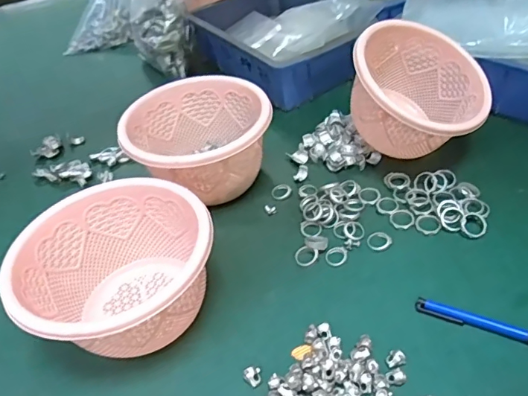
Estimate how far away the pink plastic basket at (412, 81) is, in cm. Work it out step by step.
Edge pixels: (350, 92), (491, 92)
True size ≈ 15.3 cm
Apparent size = 491 − 350 = 141 px
Focal length ≈ 460 px
Depth = focal length × true size ÷ apparent size = 460 × 15.3 ÷ 141 = 49.9 cm
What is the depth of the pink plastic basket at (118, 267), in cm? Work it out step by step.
Edge pixels: (0, 272), (207, 272)
True size ≈ 17.2 cm
Apparent size = 207 − 0 = 207 px
Depth = focal length × true size ÷ apparent size = 460 × 17.2 ÷ 207 = 38.2 cm
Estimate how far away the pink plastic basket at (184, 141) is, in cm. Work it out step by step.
Edge pixels: (117, 125), (269, 125)
True size ≈ 16.4 cm
Apparent size = 269 − 117 = 152 px
Depth = focal length × true size ÷ apparent size = 460 × 16.4 ÷ 152 = 49.6 cm
